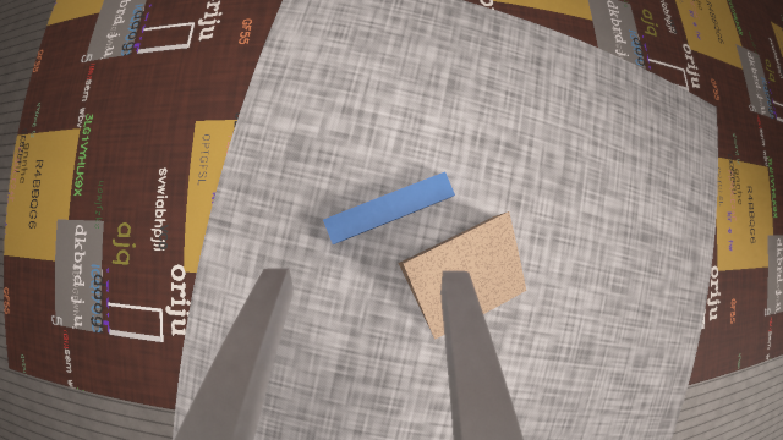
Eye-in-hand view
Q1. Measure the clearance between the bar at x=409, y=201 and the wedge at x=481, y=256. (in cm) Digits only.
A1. 2.4

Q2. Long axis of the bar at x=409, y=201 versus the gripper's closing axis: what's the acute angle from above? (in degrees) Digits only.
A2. 23

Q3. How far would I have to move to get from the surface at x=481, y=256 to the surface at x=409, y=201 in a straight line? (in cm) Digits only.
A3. 5.8

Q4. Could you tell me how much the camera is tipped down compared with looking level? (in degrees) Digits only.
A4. 83

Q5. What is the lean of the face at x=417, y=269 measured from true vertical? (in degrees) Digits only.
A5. 61

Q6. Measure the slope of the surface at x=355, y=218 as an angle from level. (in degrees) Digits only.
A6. 0

